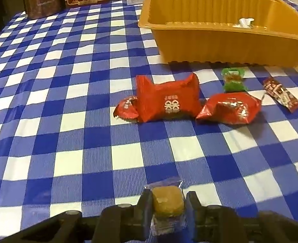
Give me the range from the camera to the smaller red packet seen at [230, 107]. 21.7 centimeters
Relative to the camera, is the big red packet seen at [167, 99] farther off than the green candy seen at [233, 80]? no
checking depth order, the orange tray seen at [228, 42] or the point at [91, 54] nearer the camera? the orange tray seen at [228, 42]
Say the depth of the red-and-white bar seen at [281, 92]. 25.1 centimeters
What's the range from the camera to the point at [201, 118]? 23.2 centimeters
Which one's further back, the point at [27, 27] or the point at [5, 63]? the point at [27, 27]
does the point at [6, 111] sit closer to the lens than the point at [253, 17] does yes
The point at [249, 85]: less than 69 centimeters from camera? yes
